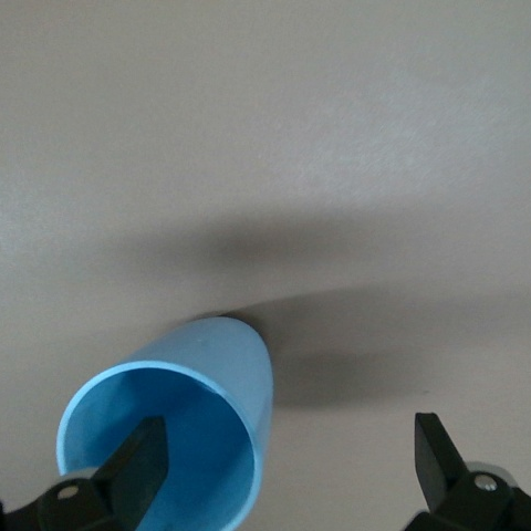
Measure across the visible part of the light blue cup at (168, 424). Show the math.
Actual size ≈ 8.0 cm
Edges: (60, 424), (269, 424)
Size in pixels = 269 - 60 = 209 px
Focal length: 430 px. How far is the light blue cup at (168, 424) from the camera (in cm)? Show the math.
Distance from the camera = focal length × actual size / size in pixels = 430 × 8.0 / 209 = 16.5 cm
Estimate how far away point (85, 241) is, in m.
0.252
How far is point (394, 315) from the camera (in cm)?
25.3
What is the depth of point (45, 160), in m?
0.245
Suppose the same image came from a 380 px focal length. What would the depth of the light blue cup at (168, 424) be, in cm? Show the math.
Distance from the camera = focal length × actual size / size in pixels = 380 × 8.0 / 209 = 14.5 cm
